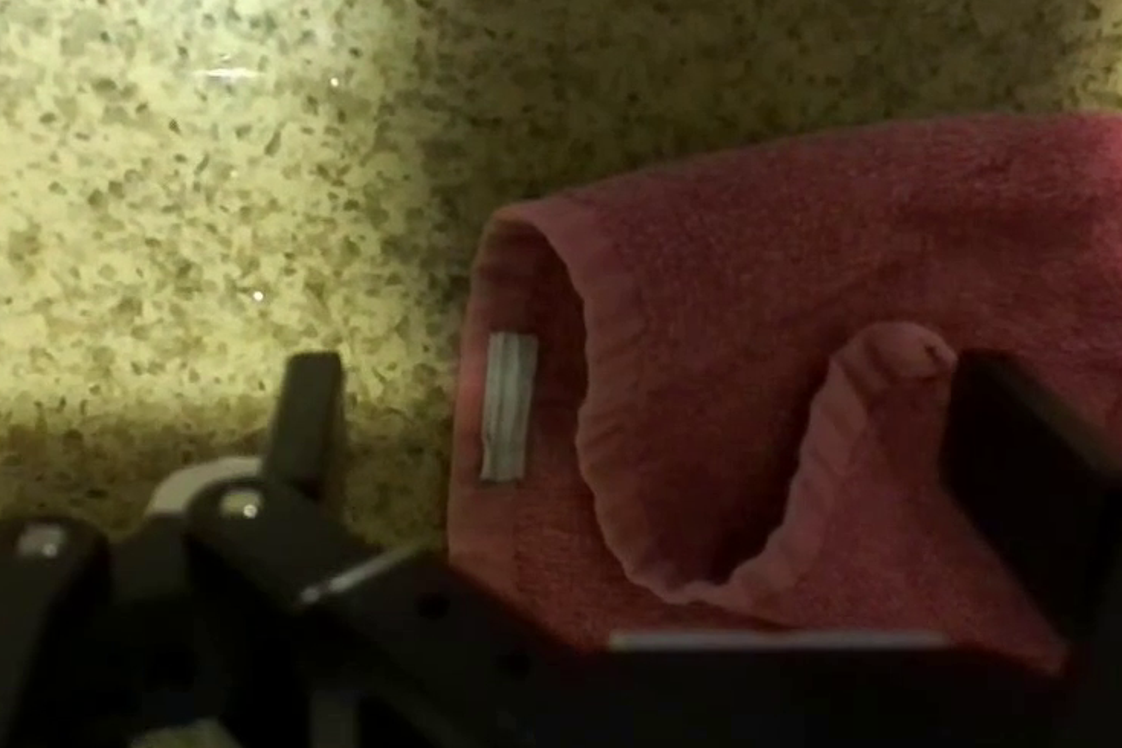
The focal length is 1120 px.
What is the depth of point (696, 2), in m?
0.220
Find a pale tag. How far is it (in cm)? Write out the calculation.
Location: (509, 406)
Opposite edges: (500, 483), (514, 331)
Size in the image = √((514 − 500)² + (483 − 331)²) = 153 px
Actual size ≈ 3.0 cm
Distance = focal length × actual size / size in the image = 1120 × 3.0 / 153 = 22.0 cm
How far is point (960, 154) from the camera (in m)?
0.221
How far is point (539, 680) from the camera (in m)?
0.083
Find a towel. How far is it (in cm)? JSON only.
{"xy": [1003, 211], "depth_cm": 22.6}
